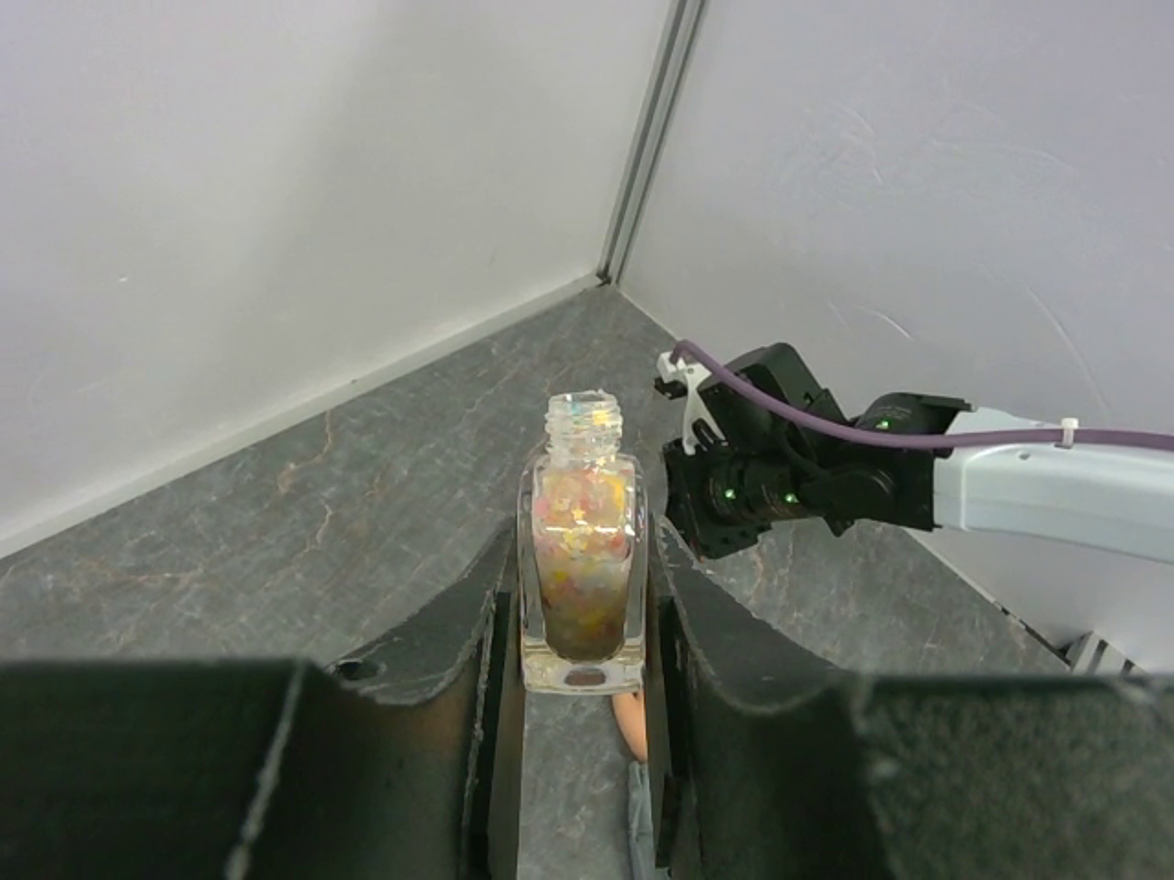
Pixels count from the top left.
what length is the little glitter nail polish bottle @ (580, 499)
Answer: 1.9 inches
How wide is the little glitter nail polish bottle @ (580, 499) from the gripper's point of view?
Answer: 0.8 inches
